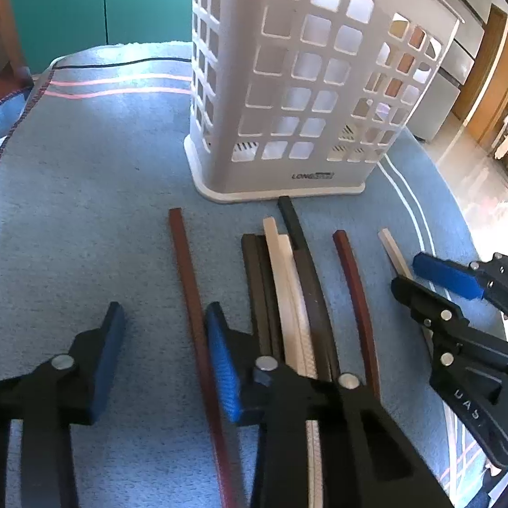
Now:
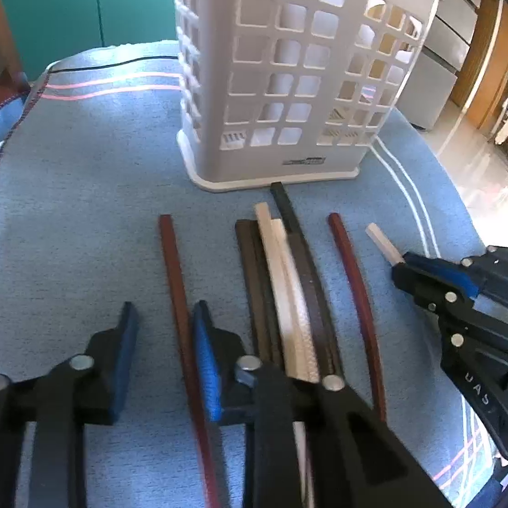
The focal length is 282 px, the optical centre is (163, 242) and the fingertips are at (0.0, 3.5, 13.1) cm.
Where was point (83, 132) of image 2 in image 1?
[84, 133]
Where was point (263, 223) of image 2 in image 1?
[270, 239]
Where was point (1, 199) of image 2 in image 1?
out of view
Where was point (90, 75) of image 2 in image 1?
[96, 73]
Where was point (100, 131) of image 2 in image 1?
[102, 133]
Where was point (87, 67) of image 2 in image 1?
[93, 65]
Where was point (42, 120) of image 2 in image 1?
[44, 118]
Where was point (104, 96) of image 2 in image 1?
[109, 96]
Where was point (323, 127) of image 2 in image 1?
[335, 142]
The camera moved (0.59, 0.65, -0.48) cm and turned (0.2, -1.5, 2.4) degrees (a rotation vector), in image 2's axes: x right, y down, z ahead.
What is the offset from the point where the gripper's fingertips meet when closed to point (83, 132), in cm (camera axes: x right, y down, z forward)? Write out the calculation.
Same point in image 1: (84, 133)
Lens distortion: too large to triangulate
Estimated depth ≈ 18.1 cm
Right of the camera ≈ -5.6 cm
Down from the camera ≈ -7.7 cm
Offset = (right, down, depth) − fingertips = (-5.6, -7.7, 18.1) − (0.0, 3.5, 13.1) = (-5.6, -11.2, 5.0) cm
Between the fingers? no
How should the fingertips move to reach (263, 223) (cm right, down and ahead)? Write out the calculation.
Same point in image 1: (270, 239)
Lens distortion: too large to triangulate
Estimated depth ≈ 14.3 cm
Right of the camera ≈ 5.3 cm
Down from the camera ≈ -1.0 cm
Offset = (right, down, depth) − fingertips = (5.3, -1.0, 14.3) − (0.0, 3.5, 13.1) = (5.3, -4.5, 1.2) cm
Between the fingers? no
